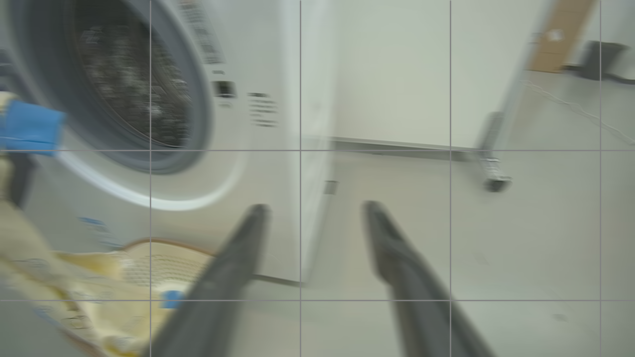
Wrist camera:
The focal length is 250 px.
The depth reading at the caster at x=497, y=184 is 89 cm.
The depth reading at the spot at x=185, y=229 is 54 cm.
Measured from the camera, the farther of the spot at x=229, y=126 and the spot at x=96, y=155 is the spot at x=96, y=155.
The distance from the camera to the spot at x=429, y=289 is 7 cm.
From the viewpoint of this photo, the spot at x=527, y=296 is 59 cm away.
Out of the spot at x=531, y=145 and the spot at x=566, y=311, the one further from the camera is the spot at x=531, y=145.
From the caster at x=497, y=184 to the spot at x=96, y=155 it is 118 cm.
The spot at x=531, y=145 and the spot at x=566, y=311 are 88 cm apart.
